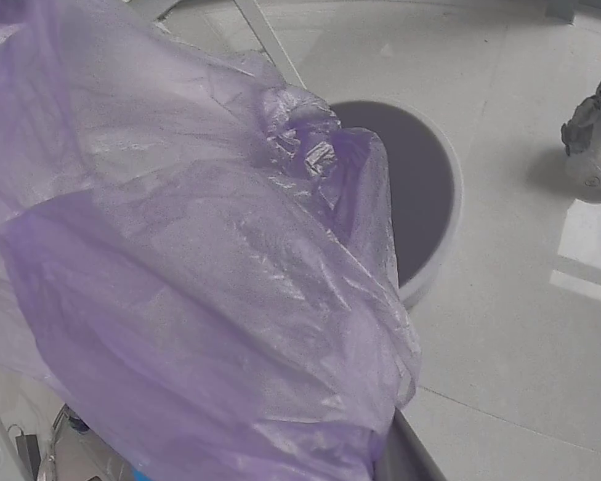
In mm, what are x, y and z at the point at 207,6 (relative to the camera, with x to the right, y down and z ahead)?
(-370, -847, 1019)

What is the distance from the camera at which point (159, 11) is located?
0.337 meters

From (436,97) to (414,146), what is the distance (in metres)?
0.335

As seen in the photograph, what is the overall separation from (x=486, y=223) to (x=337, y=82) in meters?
0.431

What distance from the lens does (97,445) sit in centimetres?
29.6

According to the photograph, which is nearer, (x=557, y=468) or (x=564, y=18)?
(x=557, y=468)

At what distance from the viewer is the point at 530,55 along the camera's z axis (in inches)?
18.47

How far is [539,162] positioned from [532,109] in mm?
111

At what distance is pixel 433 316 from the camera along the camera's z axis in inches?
16.85

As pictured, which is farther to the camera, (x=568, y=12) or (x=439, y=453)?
(x=568, y=12)

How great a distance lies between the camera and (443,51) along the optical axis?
0.557m

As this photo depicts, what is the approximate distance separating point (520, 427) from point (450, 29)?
0.761 metres

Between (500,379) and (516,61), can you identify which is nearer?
(500,379)

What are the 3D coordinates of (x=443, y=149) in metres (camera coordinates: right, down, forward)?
(0.122, -0.079, 0.253)

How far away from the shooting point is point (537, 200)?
15.83 inches

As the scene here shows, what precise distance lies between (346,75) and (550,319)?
0.603m

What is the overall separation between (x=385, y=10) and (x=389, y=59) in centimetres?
19.0

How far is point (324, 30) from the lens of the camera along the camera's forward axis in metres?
0.723

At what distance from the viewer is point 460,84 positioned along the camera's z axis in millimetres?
517

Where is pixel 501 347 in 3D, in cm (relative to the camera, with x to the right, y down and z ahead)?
(27.3, 15.0, 37.3)

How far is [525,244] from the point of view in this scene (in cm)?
39.4
